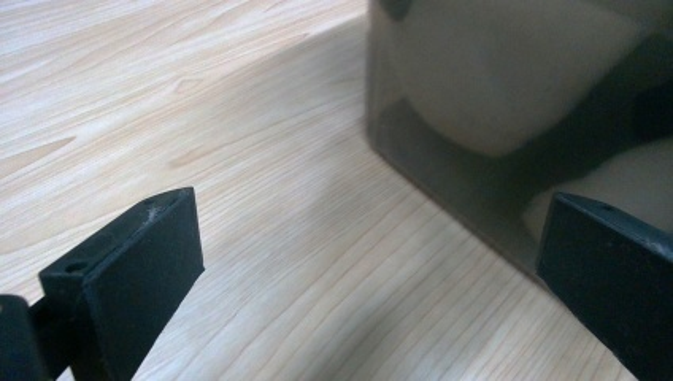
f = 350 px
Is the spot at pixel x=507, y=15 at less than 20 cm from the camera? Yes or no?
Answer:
yes
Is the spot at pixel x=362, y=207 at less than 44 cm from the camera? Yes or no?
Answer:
yes
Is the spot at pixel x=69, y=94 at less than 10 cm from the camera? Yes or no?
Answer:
no
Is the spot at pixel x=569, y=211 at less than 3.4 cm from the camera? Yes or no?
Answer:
no
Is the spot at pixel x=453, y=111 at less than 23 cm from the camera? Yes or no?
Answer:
yes
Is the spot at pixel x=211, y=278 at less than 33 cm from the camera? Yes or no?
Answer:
yes
